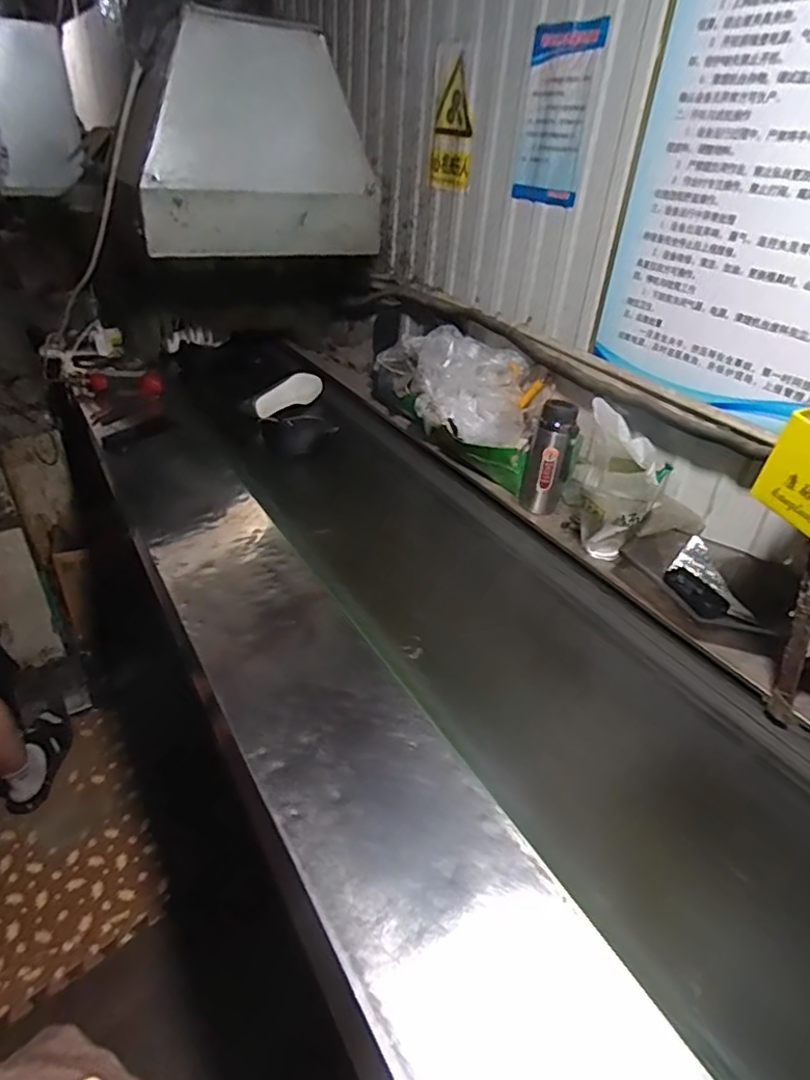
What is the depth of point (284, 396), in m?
1.639
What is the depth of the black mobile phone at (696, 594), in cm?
102.7
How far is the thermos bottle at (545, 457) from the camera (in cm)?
121.1
